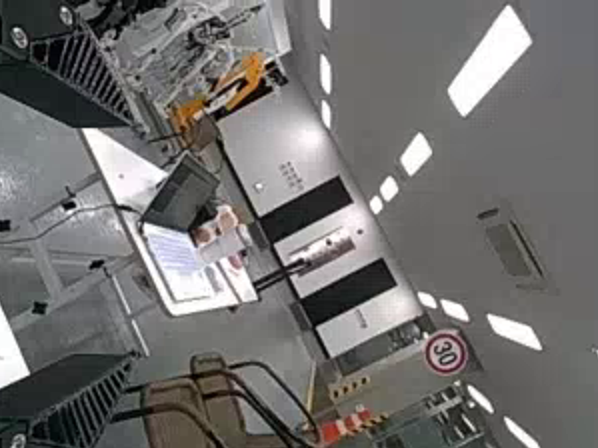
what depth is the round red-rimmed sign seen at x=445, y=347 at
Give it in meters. 4.635m
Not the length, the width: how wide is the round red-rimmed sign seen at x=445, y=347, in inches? 17.8in
